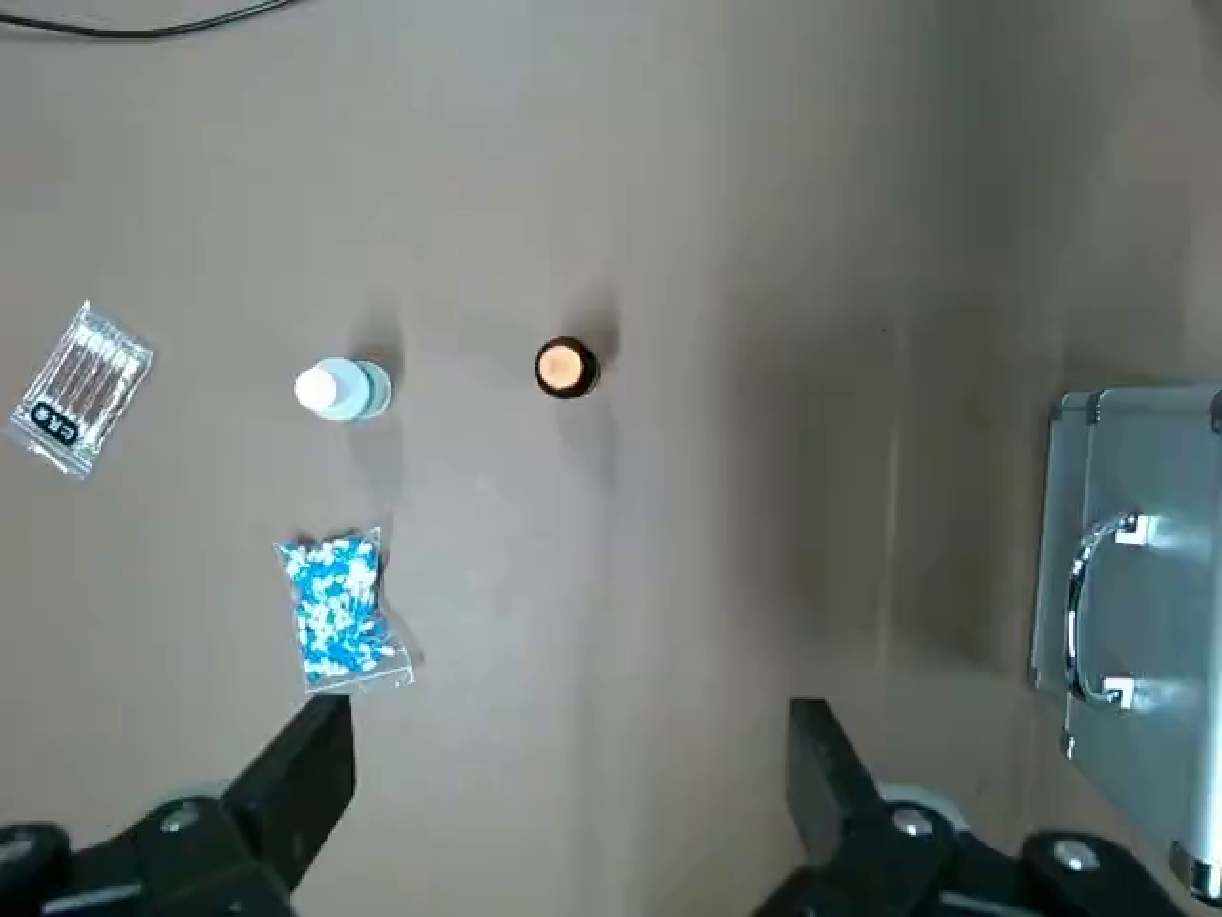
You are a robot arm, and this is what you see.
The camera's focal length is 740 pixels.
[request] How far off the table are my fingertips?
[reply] 17.8 in
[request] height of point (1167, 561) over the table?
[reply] 8.5 in
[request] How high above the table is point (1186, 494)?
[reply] 8.8 in
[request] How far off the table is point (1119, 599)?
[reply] 7.0 in
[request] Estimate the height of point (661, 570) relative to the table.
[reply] 0.0 in
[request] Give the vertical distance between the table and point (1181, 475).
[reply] 8.5 in
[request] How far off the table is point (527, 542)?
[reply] 0.0 in
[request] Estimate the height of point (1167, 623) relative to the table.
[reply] 8.7 in
